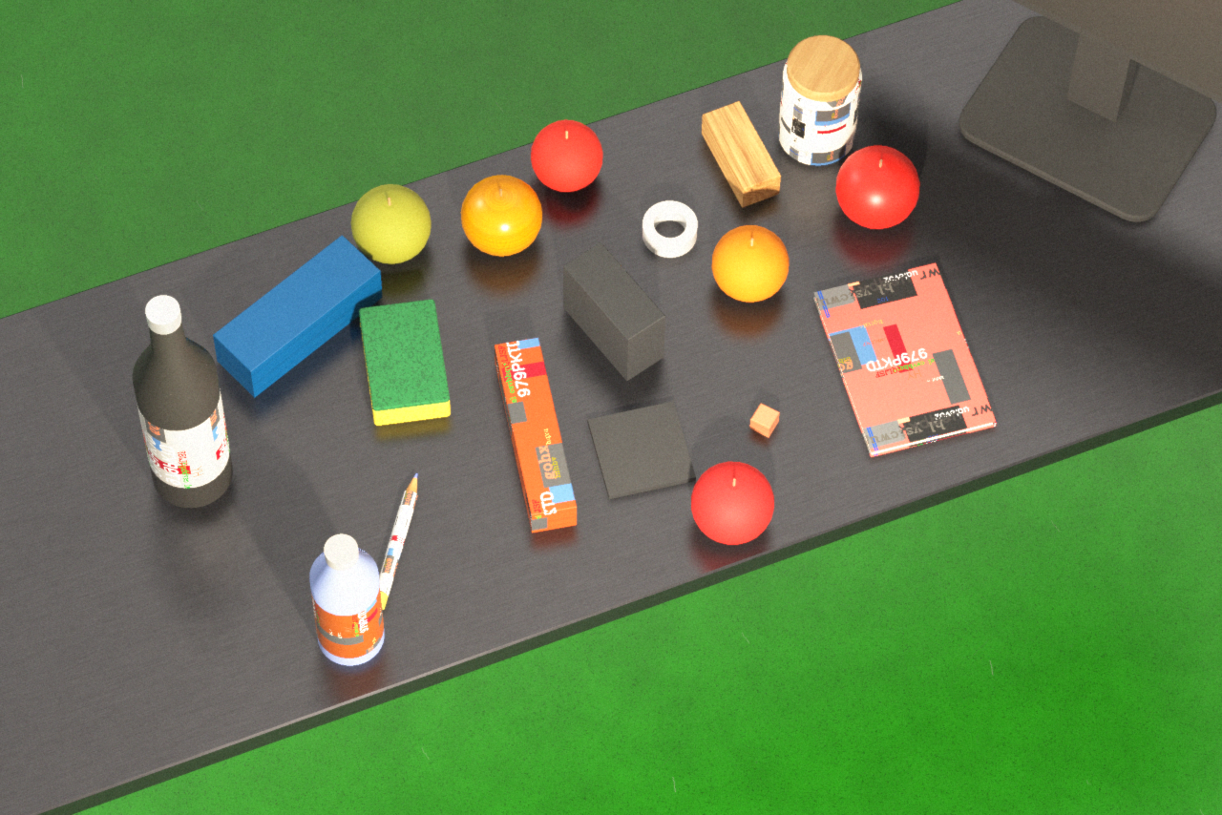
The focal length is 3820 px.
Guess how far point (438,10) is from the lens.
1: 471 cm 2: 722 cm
1
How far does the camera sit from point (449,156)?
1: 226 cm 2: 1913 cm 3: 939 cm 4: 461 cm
4
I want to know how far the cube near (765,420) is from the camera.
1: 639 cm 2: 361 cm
2
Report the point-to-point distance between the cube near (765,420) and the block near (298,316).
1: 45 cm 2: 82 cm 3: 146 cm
1
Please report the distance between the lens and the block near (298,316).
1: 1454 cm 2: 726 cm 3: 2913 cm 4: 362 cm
4
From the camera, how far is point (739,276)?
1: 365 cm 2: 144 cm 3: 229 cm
1
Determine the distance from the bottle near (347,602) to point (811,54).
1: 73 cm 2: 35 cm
1
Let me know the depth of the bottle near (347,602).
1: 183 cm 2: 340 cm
2
